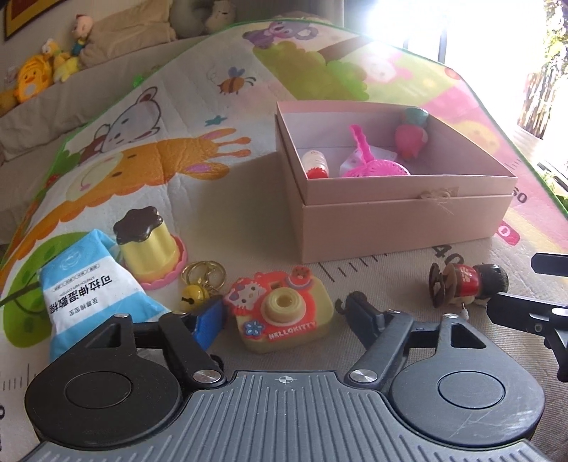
Prompt: I want to know how far the spot at [366, 331] is from the camera.
Response: 11.1 centimetres or so.

Prompt: What's the distance from my viewpoint to the spot at [78, 105]?
Response: 84.4 centimetres from the camera.

Prompt: Distance from camera: which is greater, the spot at [225, 104] or the spot at [291, 318]?
Response: I'd go with the spot at [225, 104].

